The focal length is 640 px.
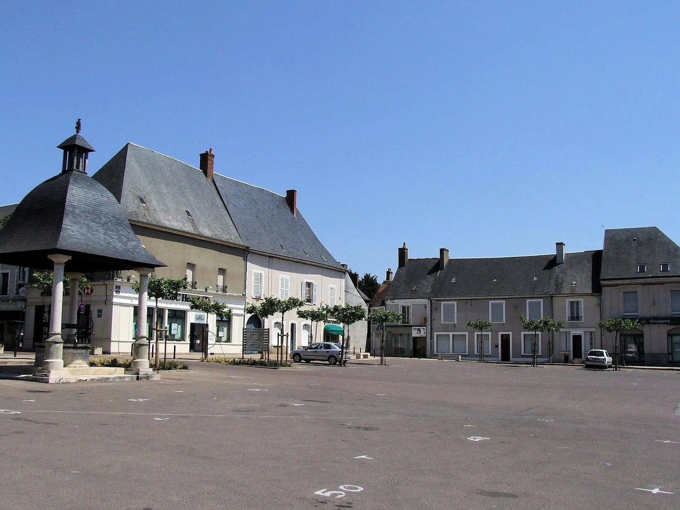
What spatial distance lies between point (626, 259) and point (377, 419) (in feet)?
147

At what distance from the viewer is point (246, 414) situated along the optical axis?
11.8 m

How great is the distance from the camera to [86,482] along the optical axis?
616cm

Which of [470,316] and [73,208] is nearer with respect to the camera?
[73,208]

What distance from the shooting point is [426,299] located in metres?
57.3

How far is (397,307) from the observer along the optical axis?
2308 inches

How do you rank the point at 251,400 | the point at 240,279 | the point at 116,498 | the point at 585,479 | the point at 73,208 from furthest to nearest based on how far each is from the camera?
the point at 240,279, the point at 73,208, the point at 251,400, the point at 585,479, the point at 116,498

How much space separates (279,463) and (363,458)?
1.12m

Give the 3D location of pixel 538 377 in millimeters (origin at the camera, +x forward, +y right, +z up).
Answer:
(28632, 8902, -5501)

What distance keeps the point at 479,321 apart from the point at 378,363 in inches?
544

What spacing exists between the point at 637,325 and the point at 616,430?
3964cm

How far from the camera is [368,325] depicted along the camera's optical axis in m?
61.6

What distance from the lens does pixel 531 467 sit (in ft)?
25.7

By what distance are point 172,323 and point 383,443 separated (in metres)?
30.3

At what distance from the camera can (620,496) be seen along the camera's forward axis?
21.4 feet

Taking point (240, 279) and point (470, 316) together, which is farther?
point (470, 316)

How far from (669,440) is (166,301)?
3094 cm

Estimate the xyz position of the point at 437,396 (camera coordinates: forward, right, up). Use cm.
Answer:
(1740, 265, -385)

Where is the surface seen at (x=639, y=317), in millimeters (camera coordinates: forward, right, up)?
(48500, 22710, -4724)

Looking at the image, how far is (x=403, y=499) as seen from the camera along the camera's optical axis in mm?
6084

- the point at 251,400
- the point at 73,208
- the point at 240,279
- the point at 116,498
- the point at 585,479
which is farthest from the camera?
the point at 240,279

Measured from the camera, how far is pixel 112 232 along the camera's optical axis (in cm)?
1875

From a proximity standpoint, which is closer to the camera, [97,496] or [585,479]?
[97,496]
